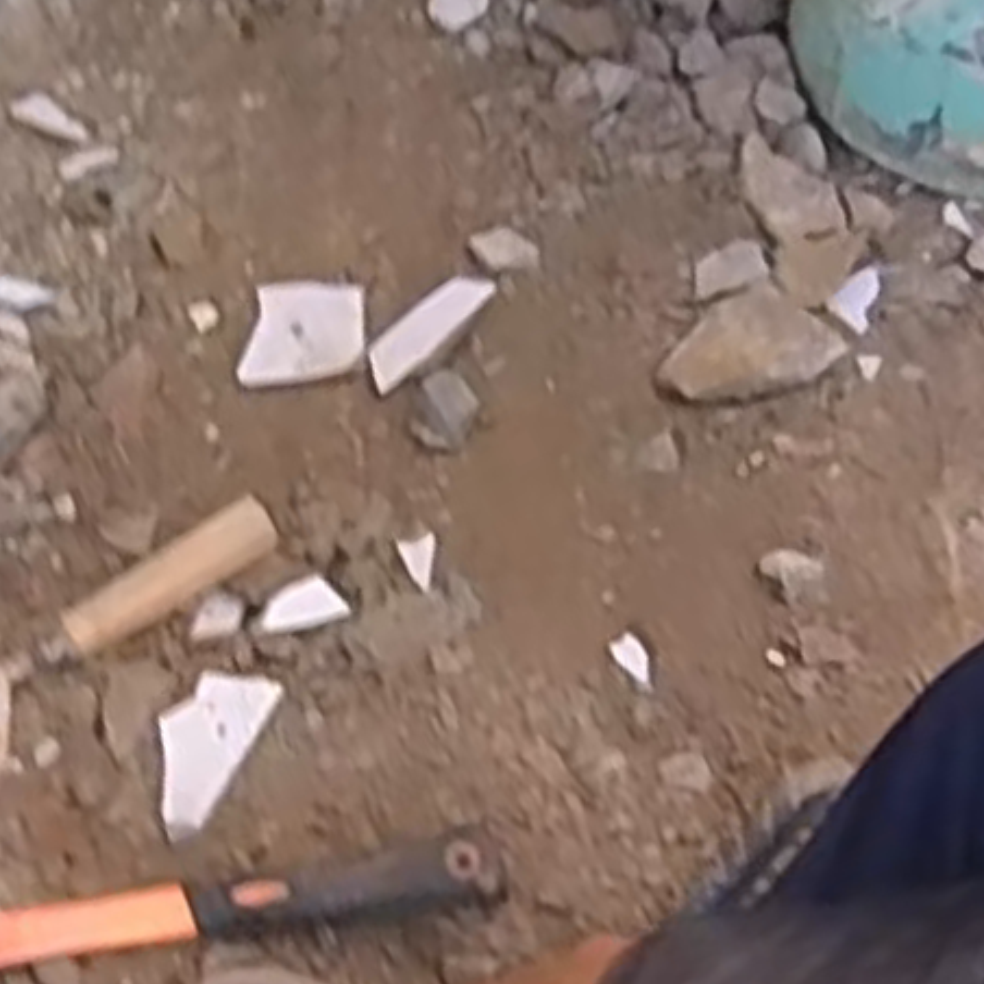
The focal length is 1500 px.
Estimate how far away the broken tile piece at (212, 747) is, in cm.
76.3
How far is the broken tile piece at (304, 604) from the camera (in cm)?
79.2
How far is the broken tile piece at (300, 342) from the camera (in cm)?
89.2
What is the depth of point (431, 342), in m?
0.873
